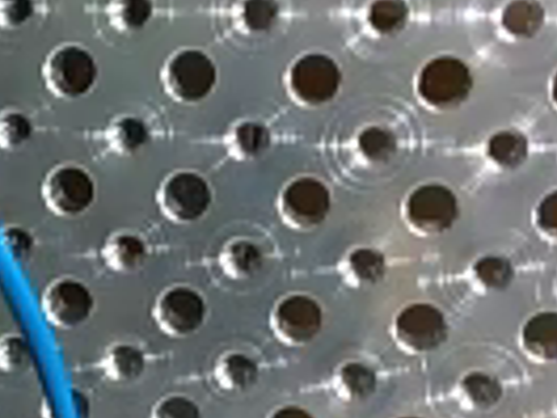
(1) Report the point-to-point distance between point column 516, row 103 and point column 466, row 348. (Unit: centimeters) Number only.
Solution: 4.0
(2) Guess how far point column 267, row 230 is from the lens. (Unit: centimeters) Number only.
Solution: 21.5
(3) What's the range from the camera to point column 516, row 103, in centimeters? Number only.
Solution: 20.9
(4) Can you tell how far point column 162, row 339 is from the camera, in centimeters? Number only.
Solution: 21.9
